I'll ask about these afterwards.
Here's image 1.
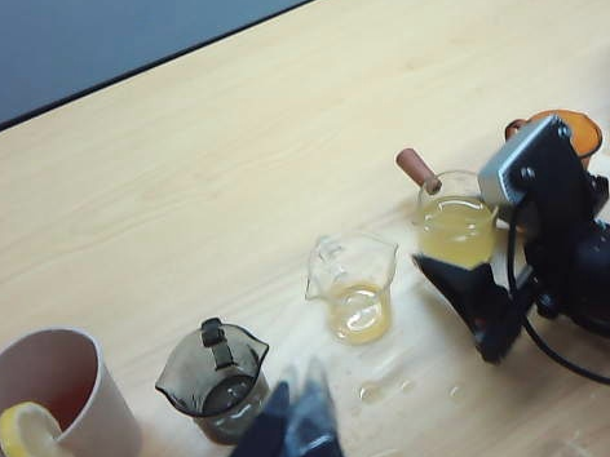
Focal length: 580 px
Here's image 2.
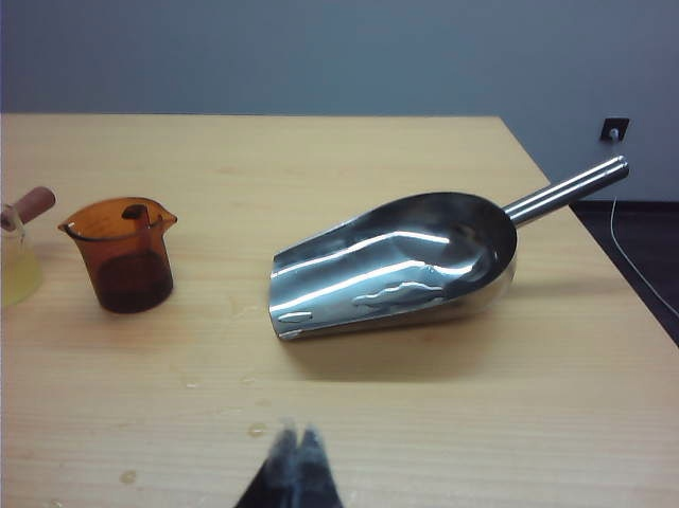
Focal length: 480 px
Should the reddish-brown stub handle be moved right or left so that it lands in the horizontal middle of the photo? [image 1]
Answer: left
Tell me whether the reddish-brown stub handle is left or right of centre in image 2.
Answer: left
